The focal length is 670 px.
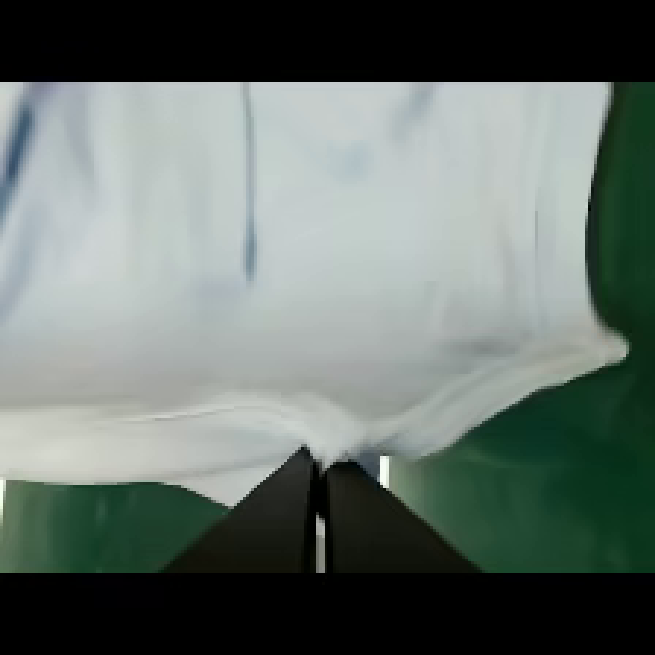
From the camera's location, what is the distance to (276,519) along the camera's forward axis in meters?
0.12

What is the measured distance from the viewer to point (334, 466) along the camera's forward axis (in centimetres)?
15.2

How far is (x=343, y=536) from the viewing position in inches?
4.82

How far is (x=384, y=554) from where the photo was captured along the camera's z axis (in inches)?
4.35

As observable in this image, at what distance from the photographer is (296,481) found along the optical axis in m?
0.14

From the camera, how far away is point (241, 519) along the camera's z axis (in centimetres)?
12.3

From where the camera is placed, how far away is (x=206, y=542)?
0.11 m
